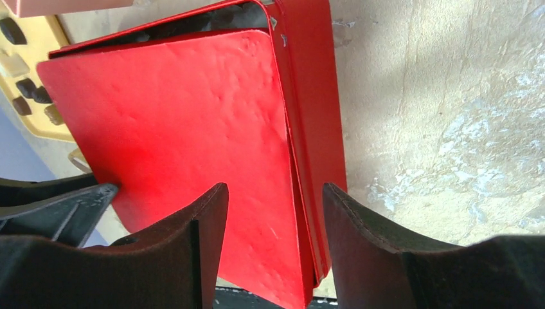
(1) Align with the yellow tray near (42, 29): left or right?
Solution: Left.
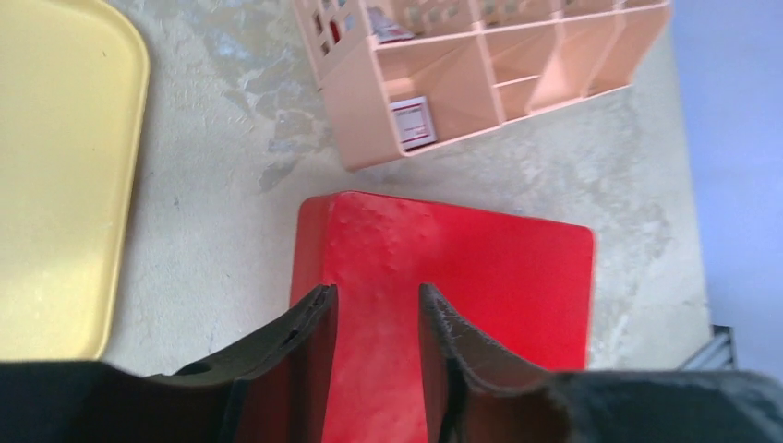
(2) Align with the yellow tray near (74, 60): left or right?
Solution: Left.
